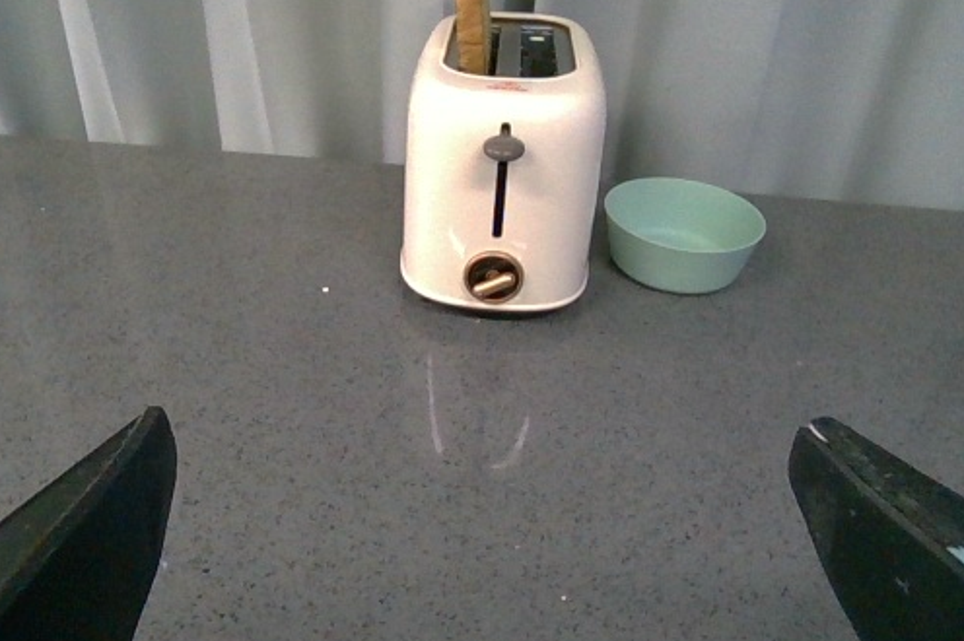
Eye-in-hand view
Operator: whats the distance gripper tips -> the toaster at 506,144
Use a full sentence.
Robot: From the fingertips, the distance to the toaster at 506,144 comes to 36.1 cm.
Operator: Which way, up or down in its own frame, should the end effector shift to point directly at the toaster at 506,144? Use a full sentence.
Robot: For pointing at the toaster at 506,144, the required vertical shift in gripper coordinates is down.
